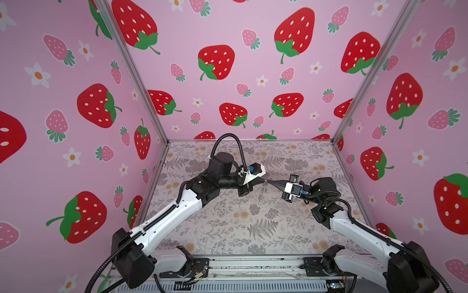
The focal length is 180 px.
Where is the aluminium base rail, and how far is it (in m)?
(236, 268), 0.767 m
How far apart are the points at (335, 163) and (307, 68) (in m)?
0.59
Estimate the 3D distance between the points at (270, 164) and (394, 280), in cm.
75.9
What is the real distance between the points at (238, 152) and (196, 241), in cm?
58.4
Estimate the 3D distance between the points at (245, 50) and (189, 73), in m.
0.31
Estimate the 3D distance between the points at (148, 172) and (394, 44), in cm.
139.6
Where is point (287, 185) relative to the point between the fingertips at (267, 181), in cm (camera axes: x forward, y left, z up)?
-10.2, -5.1, -0.2
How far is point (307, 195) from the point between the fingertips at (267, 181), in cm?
16.3
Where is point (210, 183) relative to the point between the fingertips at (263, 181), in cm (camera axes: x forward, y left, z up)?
-13.3, 17.9, 1.2
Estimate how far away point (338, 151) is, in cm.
124.3
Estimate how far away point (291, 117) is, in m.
1.14
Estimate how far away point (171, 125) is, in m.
1.18
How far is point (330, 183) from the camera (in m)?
0.59
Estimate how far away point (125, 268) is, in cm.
40.5
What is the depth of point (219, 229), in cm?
86.5
